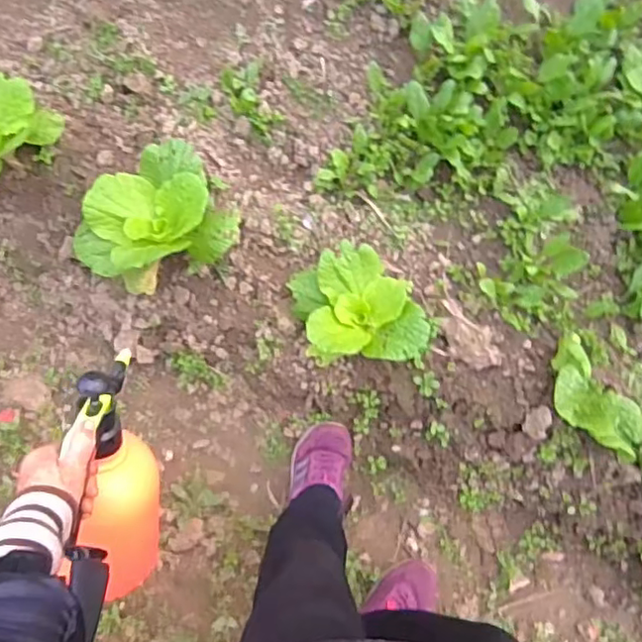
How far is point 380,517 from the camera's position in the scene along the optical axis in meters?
1.055

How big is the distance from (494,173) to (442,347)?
0.297 m

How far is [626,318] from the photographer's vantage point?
3.226ft

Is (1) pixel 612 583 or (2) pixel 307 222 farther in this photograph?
(1) pixel 612 583

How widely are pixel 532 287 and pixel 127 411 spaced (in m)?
0.705

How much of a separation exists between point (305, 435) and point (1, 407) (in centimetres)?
51.4

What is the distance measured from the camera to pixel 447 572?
1040 millimetres

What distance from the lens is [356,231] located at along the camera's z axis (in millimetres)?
966

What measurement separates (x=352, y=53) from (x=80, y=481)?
2.577 feet

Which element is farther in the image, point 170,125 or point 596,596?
point 596,596

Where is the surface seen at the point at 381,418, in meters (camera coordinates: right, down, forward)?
(0.104, 0.166, 1.021)

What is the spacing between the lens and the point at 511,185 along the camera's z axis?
3.195 feet

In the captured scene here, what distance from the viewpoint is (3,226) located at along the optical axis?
3.158 ft

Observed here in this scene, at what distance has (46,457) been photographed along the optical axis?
0.529 m

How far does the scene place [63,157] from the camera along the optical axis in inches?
36.92

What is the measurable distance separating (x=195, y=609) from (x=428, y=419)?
486 millimetres

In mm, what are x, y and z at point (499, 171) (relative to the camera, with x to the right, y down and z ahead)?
(291, -243, 977)

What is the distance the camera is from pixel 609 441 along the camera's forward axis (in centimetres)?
88.3

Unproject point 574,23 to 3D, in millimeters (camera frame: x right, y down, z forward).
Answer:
(401, -471, 949)

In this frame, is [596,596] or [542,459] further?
[596,596]

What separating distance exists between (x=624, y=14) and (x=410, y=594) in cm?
99.7
